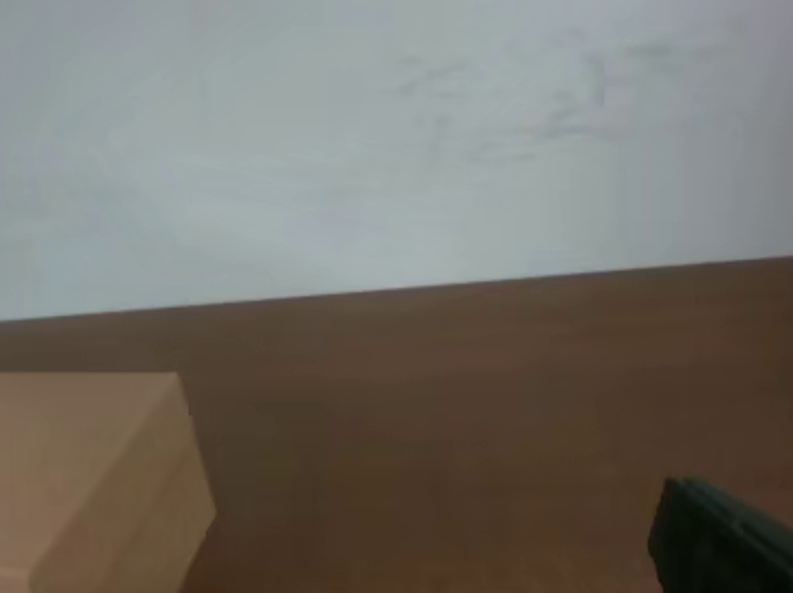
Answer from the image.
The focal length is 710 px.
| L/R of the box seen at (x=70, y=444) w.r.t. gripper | left |
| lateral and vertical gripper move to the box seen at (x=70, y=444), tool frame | 11.9 centimetres left, then 15.1 centimetres down |
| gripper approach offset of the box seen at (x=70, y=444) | 19.0 centimetres |
